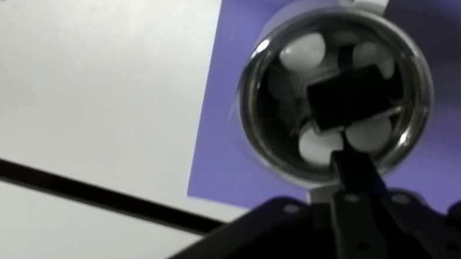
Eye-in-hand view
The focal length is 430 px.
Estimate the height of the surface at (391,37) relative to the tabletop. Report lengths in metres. Around 0.096 m
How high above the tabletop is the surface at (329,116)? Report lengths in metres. Around 0.094 m
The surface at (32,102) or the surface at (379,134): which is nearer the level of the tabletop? The surface at (32,102)
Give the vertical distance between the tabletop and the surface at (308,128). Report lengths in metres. Around 0.090 m
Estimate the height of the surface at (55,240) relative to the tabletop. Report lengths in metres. Around 0.000 m
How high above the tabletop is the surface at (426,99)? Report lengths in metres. Around 0.100 m
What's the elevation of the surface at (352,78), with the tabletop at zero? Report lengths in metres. Around 0.092 m
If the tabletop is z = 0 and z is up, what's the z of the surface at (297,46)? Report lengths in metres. Around 0.090 m
